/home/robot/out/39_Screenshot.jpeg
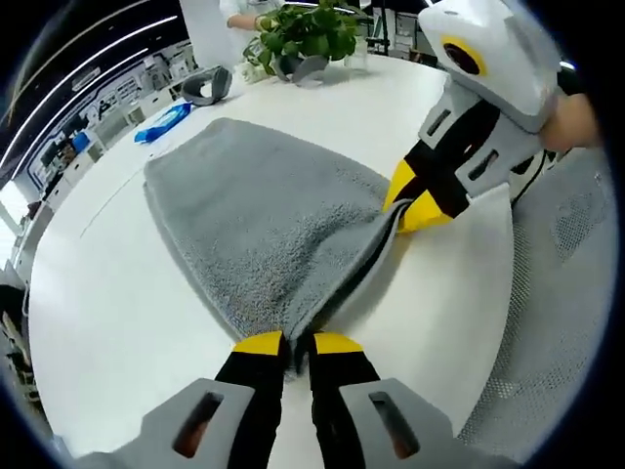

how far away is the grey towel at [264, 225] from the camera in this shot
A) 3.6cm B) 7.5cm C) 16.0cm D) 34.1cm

C) 16.0cm

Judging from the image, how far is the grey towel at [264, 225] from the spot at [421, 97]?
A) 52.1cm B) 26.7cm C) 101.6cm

A) 52.1cm

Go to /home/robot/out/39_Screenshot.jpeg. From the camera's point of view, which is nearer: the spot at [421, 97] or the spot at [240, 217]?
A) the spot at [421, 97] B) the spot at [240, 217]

B) the spot at [240, 217]

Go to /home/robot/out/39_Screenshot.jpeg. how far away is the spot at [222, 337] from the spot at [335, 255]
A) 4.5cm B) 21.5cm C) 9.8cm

C) 9.8cm

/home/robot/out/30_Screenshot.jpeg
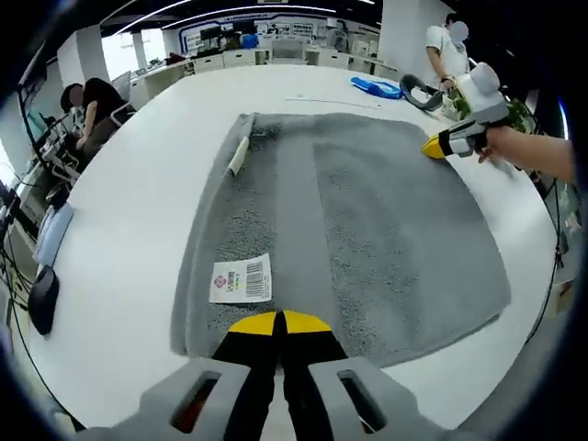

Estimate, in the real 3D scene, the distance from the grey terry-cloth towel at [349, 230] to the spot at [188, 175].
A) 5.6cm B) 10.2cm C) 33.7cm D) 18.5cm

D) 18.5cm

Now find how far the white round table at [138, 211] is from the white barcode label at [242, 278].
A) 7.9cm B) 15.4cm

B) 15.4cm

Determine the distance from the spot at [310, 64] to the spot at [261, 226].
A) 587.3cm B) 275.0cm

B) 275.0cm

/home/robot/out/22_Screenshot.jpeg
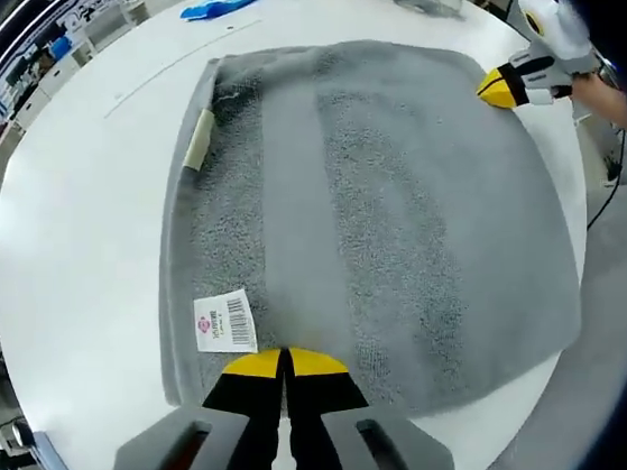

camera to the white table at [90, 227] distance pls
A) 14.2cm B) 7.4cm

A) 14.2cm

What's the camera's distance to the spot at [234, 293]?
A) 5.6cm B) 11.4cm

B) 11.4cm

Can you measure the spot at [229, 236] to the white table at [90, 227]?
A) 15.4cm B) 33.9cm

A) 15.4cm

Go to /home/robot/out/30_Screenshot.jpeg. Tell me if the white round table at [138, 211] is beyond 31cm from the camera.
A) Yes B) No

B) No

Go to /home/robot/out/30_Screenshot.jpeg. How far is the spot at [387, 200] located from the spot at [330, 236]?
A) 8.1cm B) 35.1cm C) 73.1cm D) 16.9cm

A) 8.1cm

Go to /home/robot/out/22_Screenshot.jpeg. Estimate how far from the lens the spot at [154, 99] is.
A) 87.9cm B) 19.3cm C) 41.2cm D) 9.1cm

B) 19.3cm

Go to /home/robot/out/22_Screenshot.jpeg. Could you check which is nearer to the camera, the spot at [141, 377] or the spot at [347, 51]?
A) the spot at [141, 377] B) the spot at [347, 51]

A) the spot at [141, 377]

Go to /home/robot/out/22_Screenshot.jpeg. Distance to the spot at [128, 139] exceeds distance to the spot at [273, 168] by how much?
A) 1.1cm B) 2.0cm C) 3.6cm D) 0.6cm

C) 3.6cm

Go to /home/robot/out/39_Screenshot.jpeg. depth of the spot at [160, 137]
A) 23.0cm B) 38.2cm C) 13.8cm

B) 38.2cm

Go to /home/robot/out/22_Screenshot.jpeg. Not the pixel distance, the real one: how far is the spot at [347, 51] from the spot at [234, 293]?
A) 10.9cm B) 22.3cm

B) 22.3cm

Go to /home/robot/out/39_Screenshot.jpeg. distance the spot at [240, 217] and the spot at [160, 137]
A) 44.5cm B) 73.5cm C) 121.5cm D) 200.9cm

A) 44.5cm

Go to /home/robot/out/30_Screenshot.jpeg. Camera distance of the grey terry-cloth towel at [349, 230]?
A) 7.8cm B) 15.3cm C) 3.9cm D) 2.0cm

B) 15.3cm

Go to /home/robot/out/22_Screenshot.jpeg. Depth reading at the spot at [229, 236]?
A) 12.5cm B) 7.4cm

A) 12.5cm

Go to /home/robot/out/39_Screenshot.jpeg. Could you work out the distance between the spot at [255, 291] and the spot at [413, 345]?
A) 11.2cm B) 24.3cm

A) 11.2cm

